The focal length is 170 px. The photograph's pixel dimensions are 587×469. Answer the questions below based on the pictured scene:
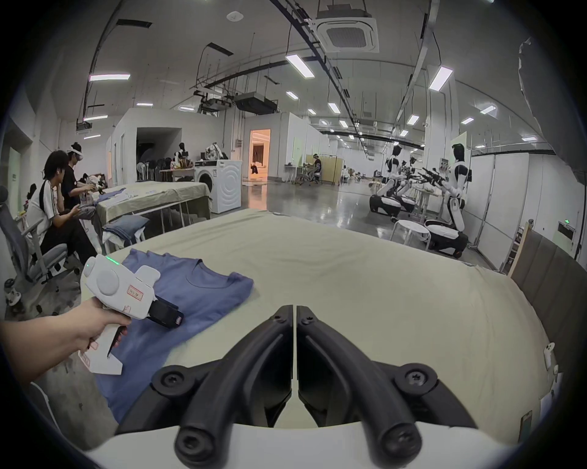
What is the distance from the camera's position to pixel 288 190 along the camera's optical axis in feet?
18.169

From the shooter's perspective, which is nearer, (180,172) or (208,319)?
(208,319)

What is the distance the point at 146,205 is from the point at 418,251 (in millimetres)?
2030

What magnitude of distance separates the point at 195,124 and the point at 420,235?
790.2 centimetres

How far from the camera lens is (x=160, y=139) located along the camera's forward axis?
17.439 ft

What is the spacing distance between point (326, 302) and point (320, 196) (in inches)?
195.48

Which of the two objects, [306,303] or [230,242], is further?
[230,242]

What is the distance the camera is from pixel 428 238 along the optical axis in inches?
47.26

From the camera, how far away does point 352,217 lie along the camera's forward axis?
3298 millimetres

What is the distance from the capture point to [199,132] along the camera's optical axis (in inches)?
223.00

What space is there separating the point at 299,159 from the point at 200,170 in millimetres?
6002

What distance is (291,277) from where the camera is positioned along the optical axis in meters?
0.522

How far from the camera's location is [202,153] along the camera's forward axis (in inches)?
231.33

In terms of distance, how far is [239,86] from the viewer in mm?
5458

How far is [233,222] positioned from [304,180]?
22.430ft

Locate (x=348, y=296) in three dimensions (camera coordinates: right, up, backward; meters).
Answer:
(0.156, -0.175, -0.457)

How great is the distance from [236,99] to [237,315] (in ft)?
24.290

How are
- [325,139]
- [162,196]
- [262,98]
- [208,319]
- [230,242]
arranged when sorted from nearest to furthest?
[208,319]
[230,242]
[162,196]
[262,98]
[325,139]

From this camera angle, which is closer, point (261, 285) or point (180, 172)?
point (261, 285)

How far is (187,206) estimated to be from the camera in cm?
200.5

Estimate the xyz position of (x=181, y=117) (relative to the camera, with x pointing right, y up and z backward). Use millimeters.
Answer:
(-4278, 4510, -4764)

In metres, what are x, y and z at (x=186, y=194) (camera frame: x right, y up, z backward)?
(-1.099, 0.417, -1.550)

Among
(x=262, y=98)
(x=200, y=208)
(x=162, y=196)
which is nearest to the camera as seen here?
(x=162, y=196)
